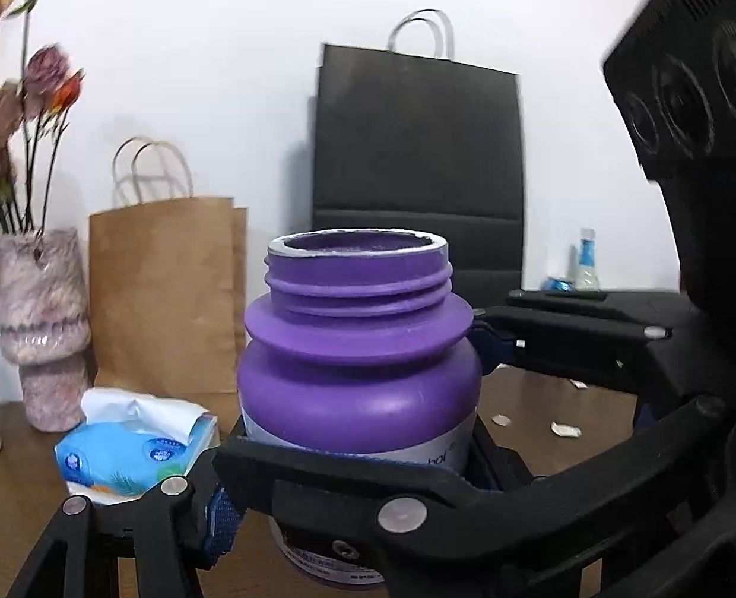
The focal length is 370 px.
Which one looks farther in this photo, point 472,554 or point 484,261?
point 484,261

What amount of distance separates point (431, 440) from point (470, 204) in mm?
366

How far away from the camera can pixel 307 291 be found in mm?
68

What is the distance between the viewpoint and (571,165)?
60.9 cm

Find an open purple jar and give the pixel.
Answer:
(361, 382)

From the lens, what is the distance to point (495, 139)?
38.9cm

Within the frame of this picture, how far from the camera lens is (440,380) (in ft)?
0.24

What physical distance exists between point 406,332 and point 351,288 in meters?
0.01

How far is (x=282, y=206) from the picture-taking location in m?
0.46

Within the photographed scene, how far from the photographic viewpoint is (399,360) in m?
0.07

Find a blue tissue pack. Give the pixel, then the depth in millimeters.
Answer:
(135,453), 227 millimeters

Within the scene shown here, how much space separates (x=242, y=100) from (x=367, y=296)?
463 mm

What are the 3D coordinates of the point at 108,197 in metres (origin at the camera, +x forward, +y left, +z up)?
(0.375, 0.334, 0.138)

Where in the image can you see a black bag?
(414, 144)

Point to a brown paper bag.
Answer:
(164, 292)

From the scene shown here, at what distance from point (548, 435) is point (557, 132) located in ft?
1.79

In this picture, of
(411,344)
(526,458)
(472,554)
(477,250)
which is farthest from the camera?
(477,250)

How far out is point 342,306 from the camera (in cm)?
6.8

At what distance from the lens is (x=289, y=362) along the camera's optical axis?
0.07 meters

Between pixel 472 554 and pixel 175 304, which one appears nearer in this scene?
pixel 472 554

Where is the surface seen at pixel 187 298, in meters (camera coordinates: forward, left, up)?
(0.363, 0.196, 0.003)
